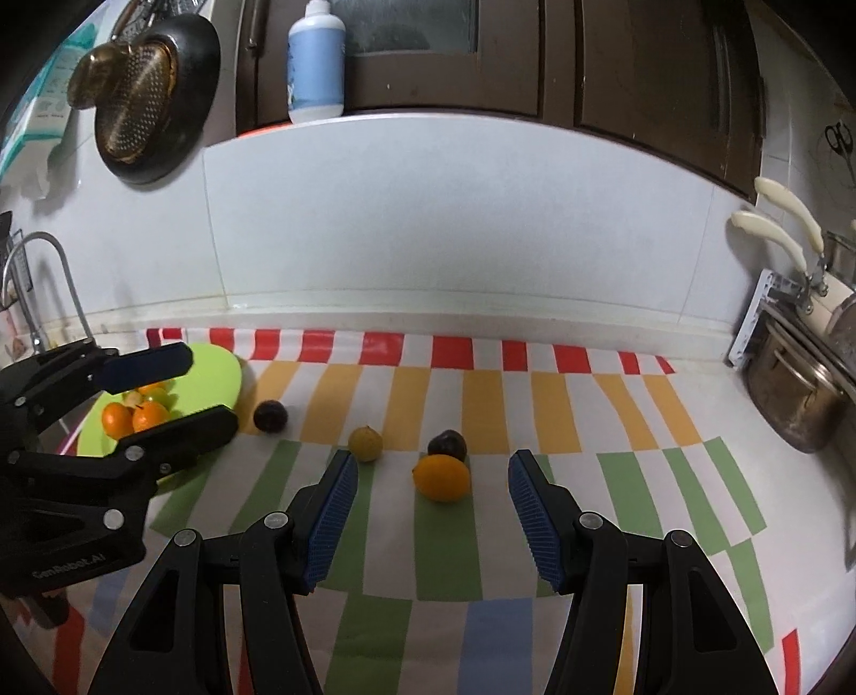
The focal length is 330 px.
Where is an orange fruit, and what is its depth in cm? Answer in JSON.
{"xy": [442, 477], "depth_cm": 19.7}
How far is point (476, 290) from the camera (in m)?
0.34
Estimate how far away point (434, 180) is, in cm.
27.2
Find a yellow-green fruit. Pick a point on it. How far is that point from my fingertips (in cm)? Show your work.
Where the fingertips would meet: pixel (435, 458), depth ≈ 12.9 cm
Yellow-green fruit: pixel (366, 442), depth ≈ 22.6 cm
Forward = object depth - fingertip depth = 22.6 - 12.9 = 9.7 cm
Right of the fingertips ≈ -4.8 cm
Down from the fingertips ≈ 1.7 cm
Straight-line distance = sqrt(forward^2 + right^2 + down^2) = sqrt(9.7^2 + (-4.8)^2 + 1.7^2) = 11.0 cm
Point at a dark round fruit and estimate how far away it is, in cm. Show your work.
Position in the image: (448, 445)
Edge pixels: (431, 440), (466, 447)
Size in the image = sqrt((466 - 431)^2 + (447 - 440)^2) = 36 px
Actual size ≈ 2.6 cm
Distance from the camera = focal length * actual size / size in the image = 330 * 2.6 / 36 = 23.8 cm
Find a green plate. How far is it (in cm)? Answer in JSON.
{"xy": [219, 375], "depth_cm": 28.6}
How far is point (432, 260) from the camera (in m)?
0.32
